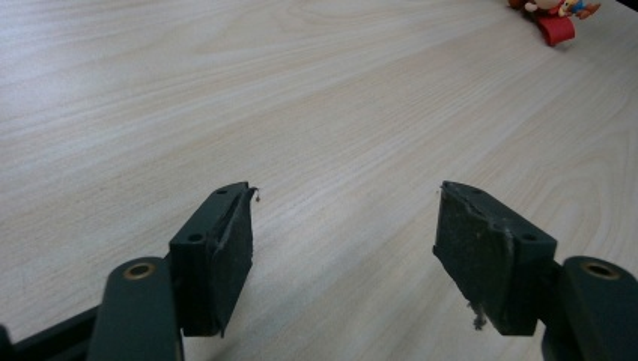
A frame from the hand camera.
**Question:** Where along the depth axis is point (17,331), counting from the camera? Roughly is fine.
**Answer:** 0.08 meters

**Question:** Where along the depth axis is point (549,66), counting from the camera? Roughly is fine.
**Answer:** 0.26 meters

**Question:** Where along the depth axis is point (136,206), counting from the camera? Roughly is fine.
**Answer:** 0.11 meters

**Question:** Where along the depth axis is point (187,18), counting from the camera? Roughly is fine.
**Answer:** 0.18 meters

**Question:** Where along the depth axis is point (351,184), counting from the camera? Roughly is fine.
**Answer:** 0.14 meters

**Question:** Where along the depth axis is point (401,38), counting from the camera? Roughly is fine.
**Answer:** 0.23 meters

